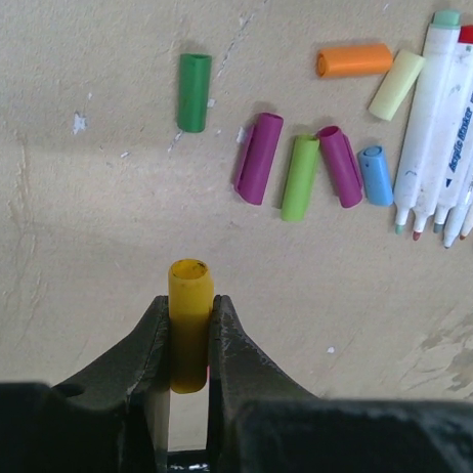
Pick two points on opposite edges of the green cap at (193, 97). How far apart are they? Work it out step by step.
Physical span ≈ 3.1 cm
Edge pixels: (191, 132), (196, 55)
Span in the image = sqrt((196 - 191)^2 + (132 - 55)^2) = 77 px
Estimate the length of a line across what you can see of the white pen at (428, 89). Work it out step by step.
Physical span ≈ 10.4 cm
Edge pixels: (395, 221), (448, 11)
Span in the image = sqrt((448 - 395)^2 + (221 - 11)^2) = 217 px
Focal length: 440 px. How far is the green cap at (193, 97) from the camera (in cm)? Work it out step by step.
Depth = focal length * physical span / span in the image = 440 * 3.1 / 77 = 17.7 cm
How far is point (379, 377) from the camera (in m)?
0.319
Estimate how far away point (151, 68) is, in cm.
17.8
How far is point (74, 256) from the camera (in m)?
0.213
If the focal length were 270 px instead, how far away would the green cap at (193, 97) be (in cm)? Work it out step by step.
Depth = focal length * physical span / span in the image = 270 * 3.1 / 77 = 10.9 cm
